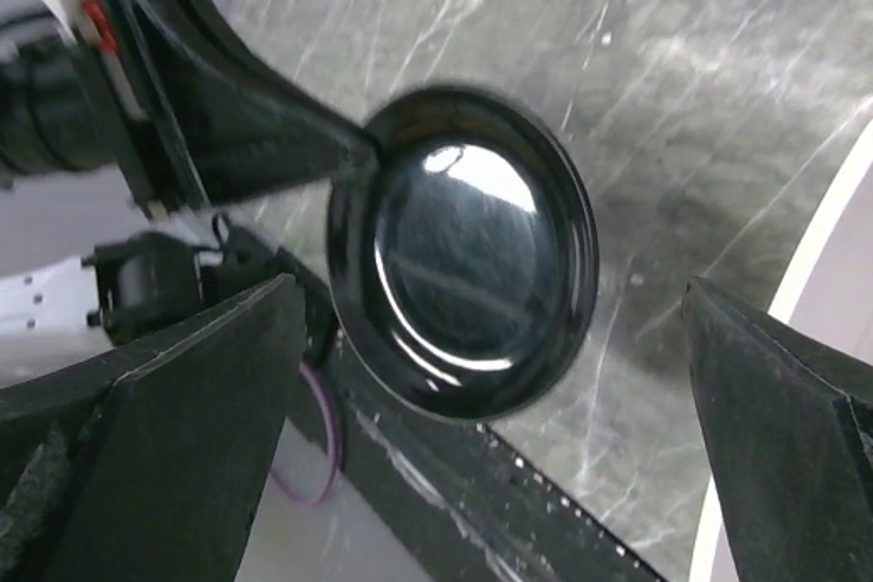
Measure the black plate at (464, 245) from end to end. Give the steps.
Real span ≈ 14.3 cm
Edge pixels: (461, 88), (461, 418)
Span in the image = 418 − 88 = 330 px
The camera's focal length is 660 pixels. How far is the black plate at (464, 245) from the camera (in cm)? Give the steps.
Depth = focal length × real span ÷ span in the image = 660 × 14.3 ÷ 330 = 28.6 cm
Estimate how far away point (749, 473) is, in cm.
10.7
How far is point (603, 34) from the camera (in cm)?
39.1
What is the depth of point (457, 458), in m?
0.441
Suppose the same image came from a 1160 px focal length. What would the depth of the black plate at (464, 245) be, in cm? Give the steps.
Depth = focal length × real span ÷ span in the image = 1160 × 14.3 ÷ 330 = 50.3 cm
